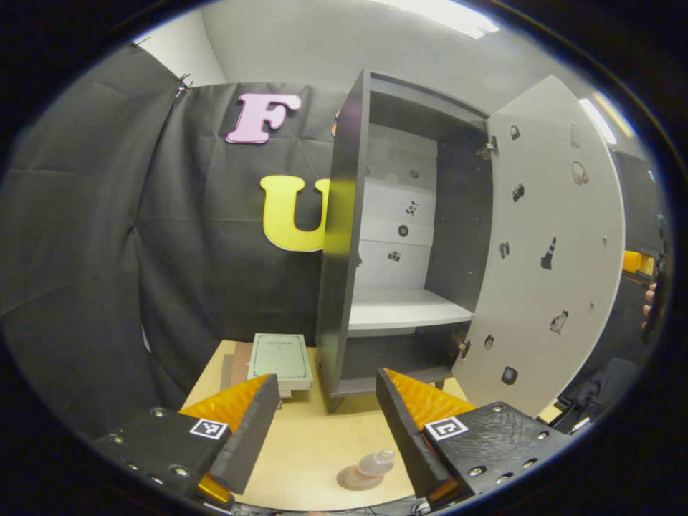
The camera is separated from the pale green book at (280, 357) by 64 centimeters.
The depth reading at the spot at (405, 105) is 47 centimeters.
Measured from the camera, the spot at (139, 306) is 62 centimeters away.
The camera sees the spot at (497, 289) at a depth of 48 centimeters.
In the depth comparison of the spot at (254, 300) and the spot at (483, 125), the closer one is the spot at (483, 125).
